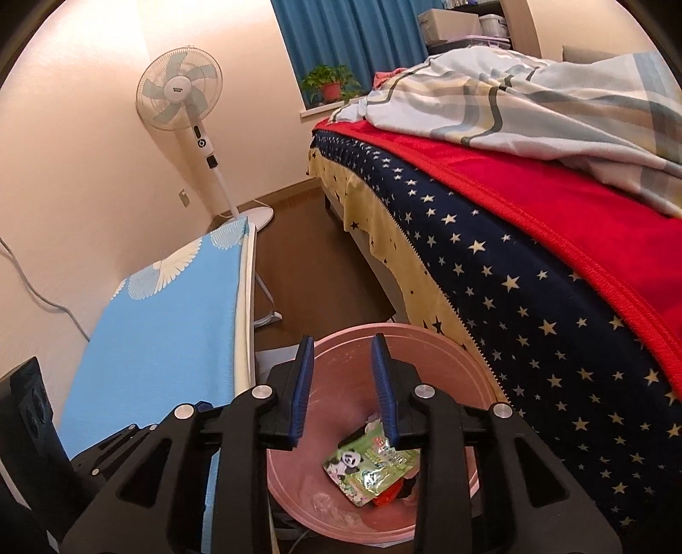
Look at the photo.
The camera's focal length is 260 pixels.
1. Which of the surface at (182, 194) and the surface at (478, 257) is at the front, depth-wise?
the surface at (478, 257)
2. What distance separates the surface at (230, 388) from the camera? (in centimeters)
24.1 centimetres
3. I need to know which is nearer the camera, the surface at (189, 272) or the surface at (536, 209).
the surface at (536, 209)
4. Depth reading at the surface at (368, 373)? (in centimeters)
35.4 centimetres
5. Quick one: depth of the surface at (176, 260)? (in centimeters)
54.8 centimetres
